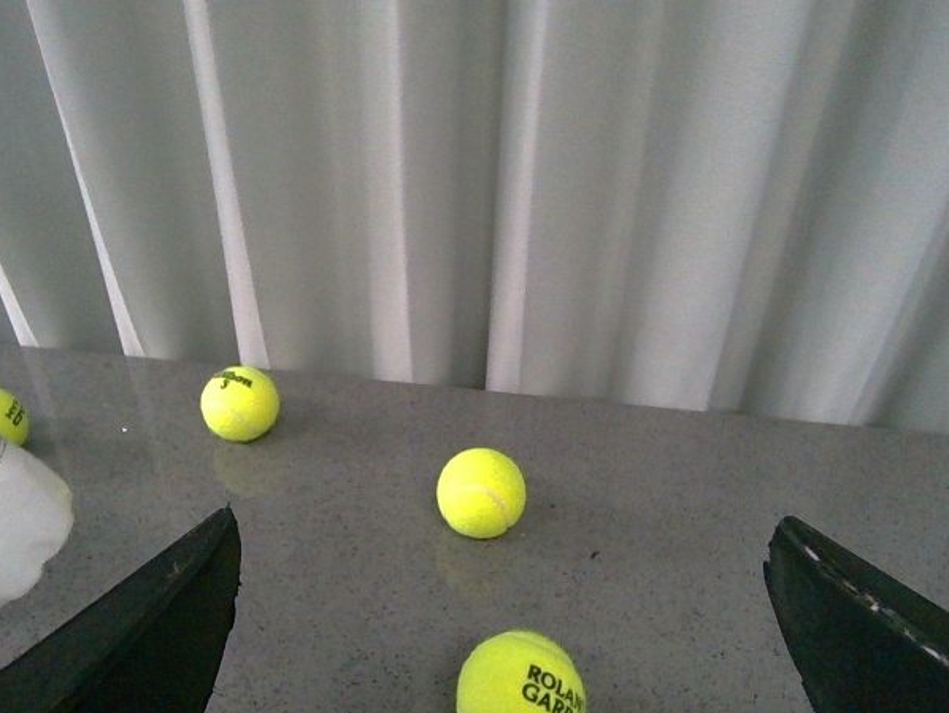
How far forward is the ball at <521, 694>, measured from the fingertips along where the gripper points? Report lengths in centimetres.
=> It's 11.2 centimetres.
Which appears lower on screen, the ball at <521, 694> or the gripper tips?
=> In the photo, the ball at <521, 694> appears lower than the gripper tips.
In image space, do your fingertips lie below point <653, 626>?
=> No.
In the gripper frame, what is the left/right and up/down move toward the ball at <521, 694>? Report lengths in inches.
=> It's 1.2 inches right and 8.2 inches down in the gripper's frame.
